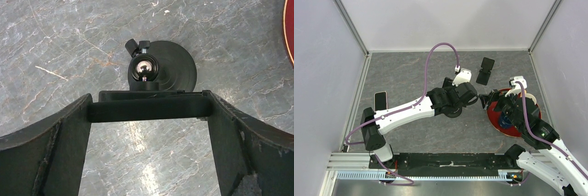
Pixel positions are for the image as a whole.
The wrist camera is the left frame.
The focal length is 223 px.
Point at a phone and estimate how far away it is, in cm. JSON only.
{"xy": [150, 106], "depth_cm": 12.5}
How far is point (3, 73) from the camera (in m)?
0.41
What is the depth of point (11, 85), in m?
0.41
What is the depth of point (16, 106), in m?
0.40
